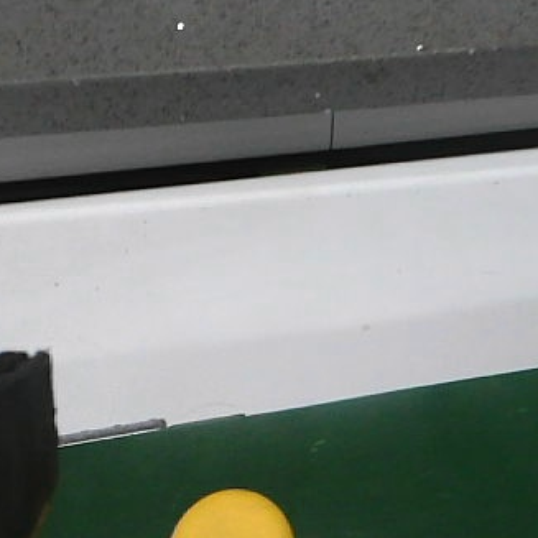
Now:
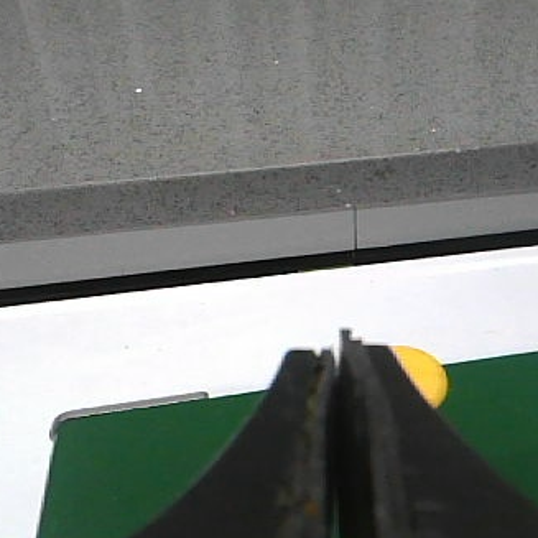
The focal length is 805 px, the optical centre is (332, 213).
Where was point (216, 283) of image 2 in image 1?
[161, 190]
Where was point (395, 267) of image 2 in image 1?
[377, 175]
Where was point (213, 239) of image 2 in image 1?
[157, 142]
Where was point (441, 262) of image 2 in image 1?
[432, 169]
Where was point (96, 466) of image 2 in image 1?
hidden
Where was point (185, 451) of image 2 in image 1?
[140, 513]
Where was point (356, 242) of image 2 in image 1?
[332, 142]
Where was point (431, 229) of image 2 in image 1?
[424, 130]
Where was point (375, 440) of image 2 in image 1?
on the gripper
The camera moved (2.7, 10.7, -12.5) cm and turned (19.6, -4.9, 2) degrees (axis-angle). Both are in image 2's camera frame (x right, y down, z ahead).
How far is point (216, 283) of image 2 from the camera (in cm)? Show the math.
Match in image 1: (161, 190)
Lens distortion: small
Corrected for the turn = (161, 190) rotated by (-19.6, 4.9, -2) degrees = (230, 477)
Shift in y = 477 − 283 = 194 px
Pixels from centre = 477 − 213 = 264 px
Depth = (focal length × move down − pixels from centre × move ahead) / shift = (805 × 10.7 − 264 × (-12.5)) / 194 = (8613.5 − (-3300)) / 194 = 11913.5 / 194 = 61.4 cm
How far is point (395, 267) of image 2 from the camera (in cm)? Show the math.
Match in image 1: (377, 175)
Lens distortion: small
Corrected for the turn = (377, 175) rotated by (-19.6, 4.9, -2) degrees = (454, 456)
Shift in y = 456 − 267 = 189 px
Pixels from centre = 456 − 213 = 243 px
Depth = (focal length × move down − pixels from centre × move ahead) / shift = (805 × 10.7 − 243 × (-12.5)) / 189 = (8613.5 − (-3037.5)) / 189 = 11651 / 189 = 61.6 cm
